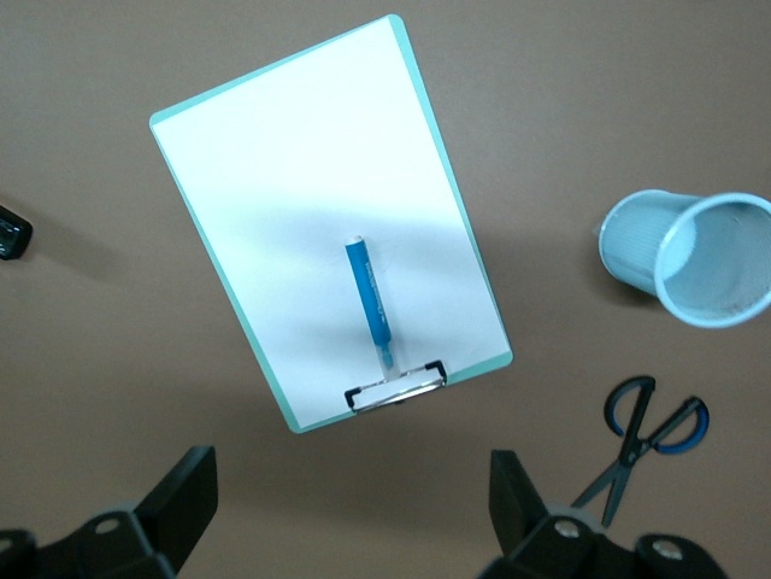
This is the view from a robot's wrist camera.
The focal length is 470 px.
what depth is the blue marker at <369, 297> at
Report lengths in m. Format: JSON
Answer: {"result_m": 0.401}
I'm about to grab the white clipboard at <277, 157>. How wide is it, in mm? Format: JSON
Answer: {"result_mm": 221}
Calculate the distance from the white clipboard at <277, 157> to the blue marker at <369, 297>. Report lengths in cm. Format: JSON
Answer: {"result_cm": 14.0}
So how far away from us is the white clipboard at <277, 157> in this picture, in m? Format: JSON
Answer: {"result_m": 0.388}
